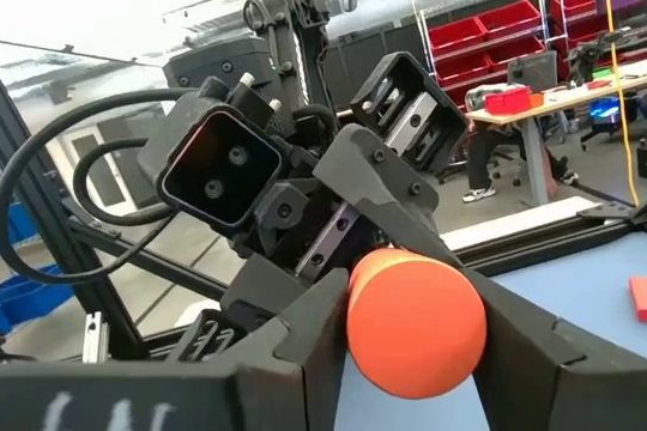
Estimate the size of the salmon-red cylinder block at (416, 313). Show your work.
Physical size ≈ 2.9 cm
Edges: (416, 255), (416, 398)
Size in pixels = 398 - 255 = 143 px
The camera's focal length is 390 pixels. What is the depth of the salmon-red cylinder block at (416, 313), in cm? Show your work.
Distance from the camera = focal length * physical size / size in pixels = 390 * 2.9 / 143 = 7.9 cm
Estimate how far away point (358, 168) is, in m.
0.154
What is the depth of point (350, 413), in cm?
36.0
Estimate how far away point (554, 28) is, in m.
3.551
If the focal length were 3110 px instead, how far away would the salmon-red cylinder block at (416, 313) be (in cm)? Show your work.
Distance from the camera = focal length * physical size / size in pixels = 3110 * 2.9 / 143 = 63.1 cm
